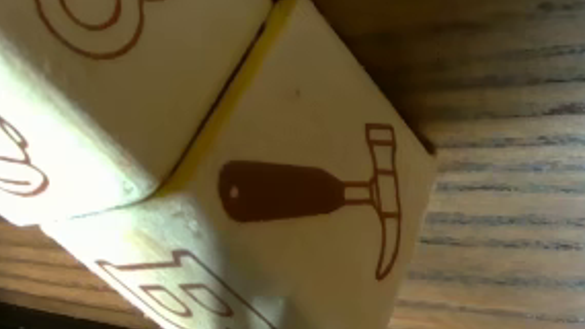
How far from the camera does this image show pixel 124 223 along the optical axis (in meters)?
0.07

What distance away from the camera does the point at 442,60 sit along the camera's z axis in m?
0.07

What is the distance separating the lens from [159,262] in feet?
0.23

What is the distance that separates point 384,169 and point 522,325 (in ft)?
0.15

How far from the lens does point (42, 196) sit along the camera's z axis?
2.69 inches

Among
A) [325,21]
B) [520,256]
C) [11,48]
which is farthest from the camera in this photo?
[520,256]

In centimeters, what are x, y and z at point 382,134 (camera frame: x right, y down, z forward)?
(1.1, -0.4, 8.0)

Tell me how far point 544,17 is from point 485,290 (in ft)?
0.17

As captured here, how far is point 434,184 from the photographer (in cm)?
9.2

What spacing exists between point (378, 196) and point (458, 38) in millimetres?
20

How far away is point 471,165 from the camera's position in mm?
86

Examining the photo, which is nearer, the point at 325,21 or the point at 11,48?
the point at 11,48

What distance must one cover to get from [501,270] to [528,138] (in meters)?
0.03

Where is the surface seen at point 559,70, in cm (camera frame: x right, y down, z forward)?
(2.8, -1.0, 7.0)

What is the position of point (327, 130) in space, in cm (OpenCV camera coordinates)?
(0.4, -0.4, 7.4)

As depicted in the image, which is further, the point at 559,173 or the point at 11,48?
the point at 559,173

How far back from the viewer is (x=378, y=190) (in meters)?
0.08

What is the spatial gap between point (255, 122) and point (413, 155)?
0.02 meters

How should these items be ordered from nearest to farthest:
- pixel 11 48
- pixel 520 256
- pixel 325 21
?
pixel 11 48
pixel 325 21
pixel 520 256

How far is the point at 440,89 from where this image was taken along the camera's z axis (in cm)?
7.9

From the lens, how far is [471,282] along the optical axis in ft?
0.35

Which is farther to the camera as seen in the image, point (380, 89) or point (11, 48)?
point (380, 89)
